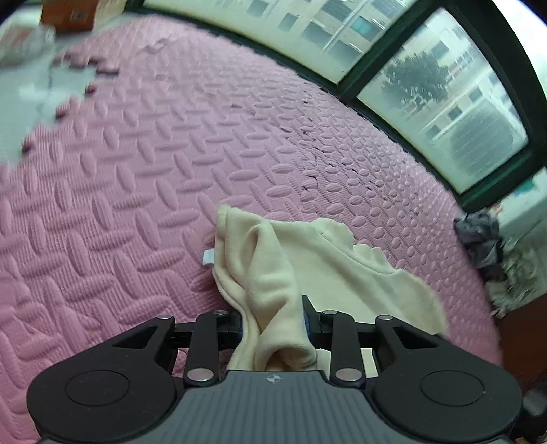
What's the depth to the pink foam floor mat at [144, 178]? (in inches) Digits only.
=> 7
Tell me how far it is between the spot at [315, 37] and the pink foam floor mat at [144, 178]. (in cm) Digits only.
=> 54
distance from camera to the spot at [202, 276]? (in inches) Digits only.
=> 7
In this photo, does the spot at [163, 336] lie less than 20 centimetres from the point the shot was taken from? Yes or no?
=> Yes
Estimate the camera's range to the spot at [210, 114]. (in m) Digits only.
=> 0.26
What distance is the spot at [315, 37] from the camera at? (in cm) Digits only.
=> 45
